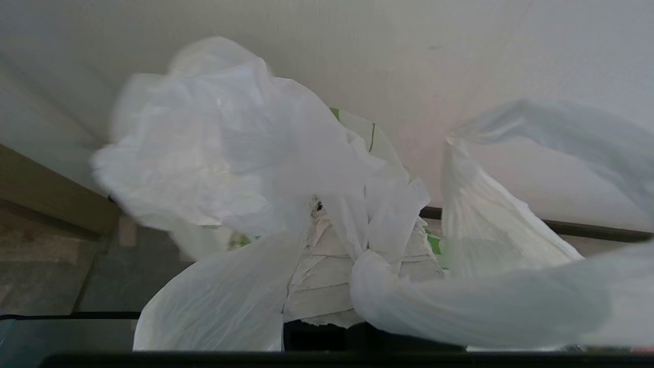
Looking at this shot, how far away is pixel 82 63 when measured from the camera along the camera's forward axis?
0.406 m

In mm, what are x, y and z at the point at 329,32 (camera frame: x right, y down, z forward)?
(2, -146, 315)

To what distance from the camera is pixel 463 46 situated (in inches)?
12.10

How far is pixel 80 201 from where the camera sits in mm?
636

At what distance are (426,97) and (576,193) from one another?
38.0 cm

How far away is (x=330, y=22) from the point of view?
11.95 inches

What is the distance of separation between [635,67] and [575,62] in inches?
2.13

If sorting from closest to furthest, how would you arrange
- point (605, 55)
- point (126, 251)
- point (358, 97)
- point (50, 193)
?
point (605, 55)
point (358, 97)
point (50, 193)
point (126, 251)

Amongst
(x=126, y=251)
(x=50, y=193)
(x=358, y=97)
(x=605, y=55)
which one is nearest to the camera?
(x=605, y=55)

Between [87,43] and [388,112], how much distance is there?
36.1 cm

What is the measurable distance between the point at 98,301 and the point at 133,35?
585 millimetres

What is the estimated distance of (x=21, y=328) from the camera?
43.8 centimetres

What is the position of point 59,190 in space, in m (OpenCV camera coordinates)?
(-0.483, 0.010, 0.588)

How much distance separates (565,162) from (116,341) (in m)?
0.678

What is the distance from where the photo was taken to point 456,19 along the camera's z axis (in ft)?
0.927

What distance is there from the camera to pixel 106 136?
596mm

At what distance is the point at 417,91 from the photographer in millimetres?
374

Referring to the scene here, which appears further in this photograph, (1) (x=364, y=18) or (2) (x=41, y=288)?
(2) (x=41, y=288)

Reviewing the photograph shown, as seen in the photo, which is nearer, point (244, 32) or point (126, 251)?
point (244, 32)

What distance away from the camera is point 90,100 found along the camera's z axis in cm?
48.7

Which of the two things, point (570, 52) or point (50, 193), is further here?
point (50, 193)

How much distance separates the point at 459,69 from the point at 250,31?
21.4 cm

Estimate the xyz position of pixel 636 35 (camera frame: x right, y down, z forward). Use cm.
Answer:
(25.8, -12.5, 27.4)
